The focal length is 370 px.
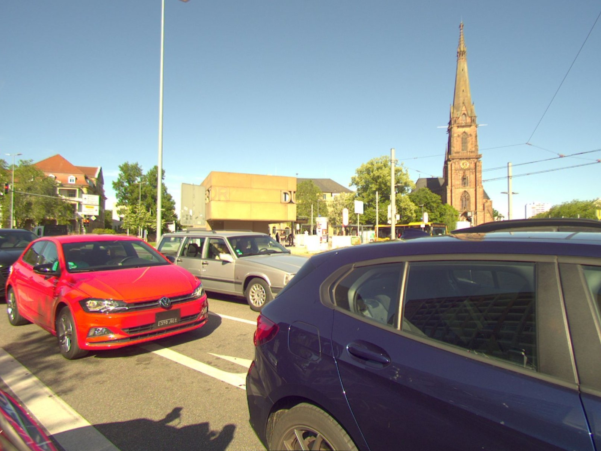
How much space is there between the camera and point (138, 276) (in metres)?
4.77

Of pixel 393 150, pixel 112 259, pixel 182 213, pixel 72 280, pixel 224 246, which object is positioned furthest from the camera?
pixel 393 150

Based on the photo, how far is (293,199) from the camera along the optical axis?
41004 millimetres

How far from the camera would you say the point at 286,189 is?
4059cm

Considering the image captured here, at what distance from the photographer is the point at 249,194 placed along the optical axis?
128ft

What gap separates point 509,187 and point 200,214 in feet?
83.2

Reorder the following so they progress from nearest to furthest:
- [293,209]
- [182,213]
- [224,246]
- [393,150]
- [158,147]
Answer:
[224,246]
[182,213]
[158,147]
[393,150]
[293,209]

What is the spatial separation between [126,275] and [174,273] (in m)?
0.61

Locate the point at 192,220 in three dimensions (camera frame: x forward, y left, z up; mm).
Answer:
(14640, 4185, 203)

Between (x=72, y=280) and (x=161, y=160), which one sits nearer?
(x=72, y=280)

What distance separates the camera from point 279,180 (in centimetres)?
4036

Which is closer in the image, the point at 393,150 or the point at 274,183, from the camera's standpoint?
the point at 393,150

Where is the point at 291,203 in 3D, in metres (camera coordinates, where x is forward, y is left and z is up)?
(41.06, 0.99, 2.33)

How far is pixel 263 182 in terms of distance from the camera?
3971 centimetres

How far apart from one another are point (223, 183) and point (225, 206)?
237cm

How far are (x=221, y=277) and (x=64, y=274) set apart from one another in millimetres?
2928

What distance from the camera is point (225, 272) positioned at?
7.30 m

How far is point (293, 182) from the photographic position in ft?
134

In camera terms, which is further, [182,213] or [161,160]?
[161,160]

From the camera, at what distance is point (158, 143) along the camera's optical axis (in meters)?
16.5

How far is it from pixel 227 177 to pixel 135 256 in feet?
107

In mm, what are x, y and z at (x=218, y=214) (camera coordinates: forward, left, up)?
(37916, 8244, 1138)

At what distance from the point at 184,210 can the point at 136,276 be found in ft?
33.9
